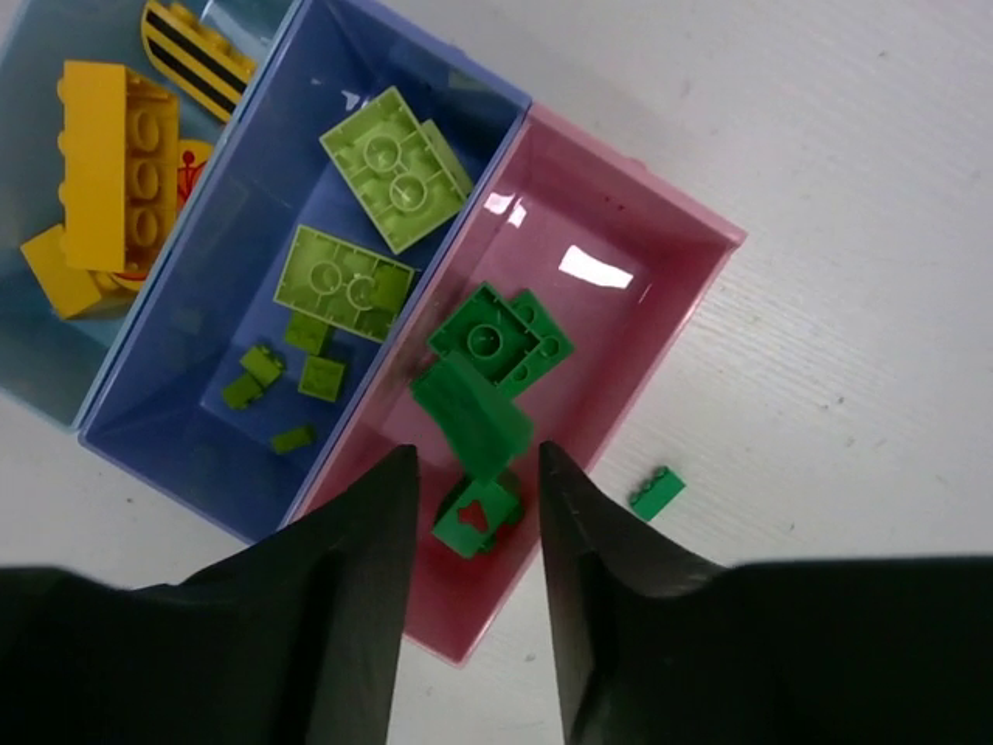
Is it false that the periwinkle bin at (160, 419) sits right of the photo's centre? yes
Compared with panning right, does panning the camera left carry less or more chance of the periwinkle bin at (160, 419) blocking the middle of the view? more
